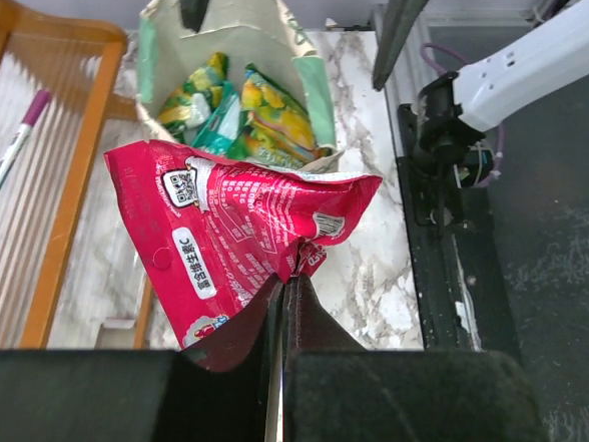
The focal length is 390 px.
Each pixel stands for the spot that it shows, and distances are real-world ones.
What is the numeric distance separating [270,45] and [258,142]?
0.356 ft

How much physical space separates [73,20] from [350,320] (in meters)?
0.466

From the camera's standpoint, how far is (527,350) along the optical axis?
49.3 centimetres

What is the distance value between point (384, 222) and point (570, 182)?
0.301 metres

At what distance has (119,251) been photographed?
52.2cm

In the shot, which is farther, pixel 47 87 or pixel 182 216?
pixel 47 87

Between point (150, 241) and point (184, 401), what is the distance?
12.2 cm

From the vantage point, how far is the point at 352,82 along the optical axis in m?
0.630

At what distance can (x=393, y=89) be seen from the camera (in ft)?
2.050

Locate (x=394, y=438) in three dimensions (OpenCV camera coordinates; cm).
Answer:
(0.7, 1.6, 2.8)

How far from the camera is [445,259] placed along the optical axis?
1.748ft

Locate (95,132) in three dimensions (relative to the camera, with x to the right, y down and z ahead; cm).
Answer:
(-20.0, -8.8, 40.1)

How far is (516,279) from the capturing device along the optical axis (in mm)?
526

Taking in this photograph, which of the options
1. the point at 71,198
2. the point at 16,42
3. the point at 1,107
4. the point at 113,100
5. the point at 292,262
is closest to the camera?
the point at 292,262

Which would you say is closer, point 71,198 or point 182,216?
point 182,216

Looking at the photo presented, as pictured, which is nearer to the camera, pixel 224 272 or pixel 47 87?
pixel 224 272

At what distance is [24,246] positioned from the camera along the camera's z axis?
1.211 ft

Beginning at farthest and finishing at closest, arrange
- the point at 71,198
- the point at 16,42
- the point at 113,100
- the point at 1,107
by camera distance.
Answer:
1. the point at 113,100
2. the point at 16,42
3. the point at 1,107
4. the point at 71,198

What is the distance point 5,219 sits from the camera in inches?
14.71

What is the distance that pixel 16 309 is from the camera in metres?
0.351

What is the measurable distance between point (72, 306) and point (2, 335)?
0.155 m

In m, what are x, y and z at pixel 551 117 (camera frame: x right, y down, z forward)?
(0.415, -0.167, 0.621)

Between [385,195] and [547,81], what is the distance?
0.242 meters
